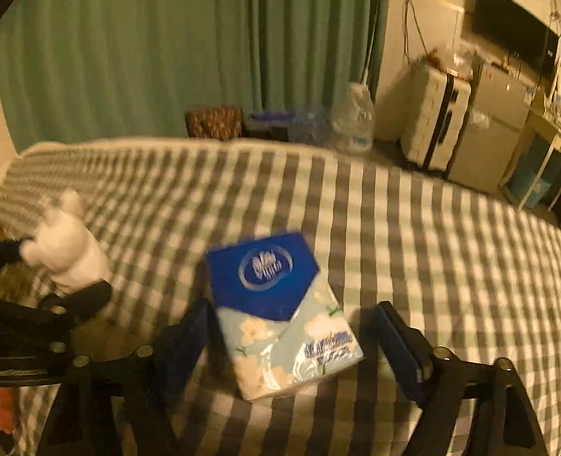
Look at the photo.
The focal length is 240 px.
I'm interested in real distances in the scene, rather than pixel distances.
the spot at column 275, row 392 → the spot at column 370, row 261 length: 8.7 cm
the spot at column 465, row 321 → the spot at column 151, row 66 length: 112.0 cm
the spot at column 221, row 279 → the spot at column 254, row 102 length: 176.8 cm
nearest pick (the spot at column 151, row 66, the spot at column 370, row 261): The spot at column 370, row 261
